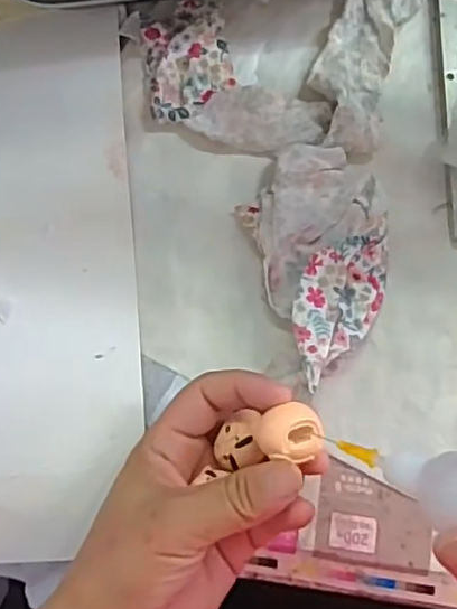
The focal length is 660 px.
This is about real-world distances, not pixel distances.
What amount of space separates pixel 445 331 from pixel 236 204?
137 mm

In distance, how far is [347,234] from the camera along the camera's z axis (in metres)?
0.37

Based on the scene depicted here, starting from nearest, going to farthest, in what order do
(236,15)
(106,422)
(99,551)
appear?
1. (99,551)
2. (106,422)
3. (236,15)

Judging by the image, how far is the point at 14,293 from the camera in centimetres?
37.1

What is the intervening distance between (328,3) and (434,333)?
21.6cm

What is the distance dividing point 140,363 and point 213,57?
0.609 ft

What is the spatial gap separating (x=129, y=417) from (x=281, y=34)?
0.817 feet

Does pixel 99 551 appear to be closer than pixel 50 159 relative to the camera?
Yes

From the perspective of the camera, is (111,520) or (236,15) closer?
(111,520)

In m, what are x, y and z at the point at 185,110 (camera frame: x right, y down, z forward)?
(-0.026, -0.116, 0.379)

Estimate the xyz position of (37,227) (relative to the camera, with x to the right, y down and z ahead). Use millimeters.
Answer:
(-109, -45, 376)

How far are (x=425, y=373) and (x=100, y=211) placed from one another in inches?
8.01

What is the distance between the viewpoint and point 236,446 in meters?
0.33

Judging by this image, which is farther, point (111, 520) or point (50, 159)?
point (50, 159)

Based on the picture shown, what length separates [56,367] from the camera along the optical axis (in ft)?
1.20

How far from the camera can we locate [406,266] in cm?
37.7

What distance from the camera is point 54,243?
0.37 meters

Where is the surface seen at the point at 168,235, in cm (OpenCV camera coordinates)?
(-3.4, -4.1, 37.6)

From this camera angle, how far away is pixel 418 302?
1.229ft

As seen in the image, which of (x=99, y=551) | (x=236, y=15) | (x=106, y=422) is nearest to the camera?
(x=99, y=551)

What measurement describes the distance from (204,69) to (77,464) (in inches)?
9.17

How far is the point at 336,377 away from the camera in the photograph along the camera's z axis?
36.6 cm

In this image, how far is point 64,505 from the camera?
35.3 cm
